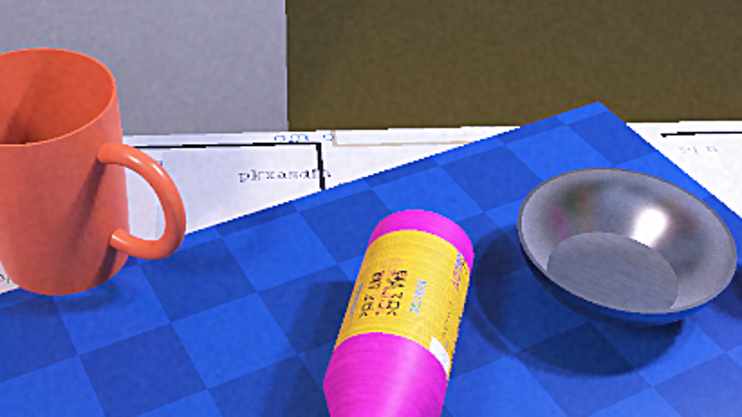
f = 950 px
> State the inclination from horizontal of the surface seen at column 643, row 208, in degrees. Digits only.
55
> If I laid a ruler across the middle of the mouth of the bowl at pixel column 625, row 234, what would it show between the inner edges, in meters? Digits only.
0.102
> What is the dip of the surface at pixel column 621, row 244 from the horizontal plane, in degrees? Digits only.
1
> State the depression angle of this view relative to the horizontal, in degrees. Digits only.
40
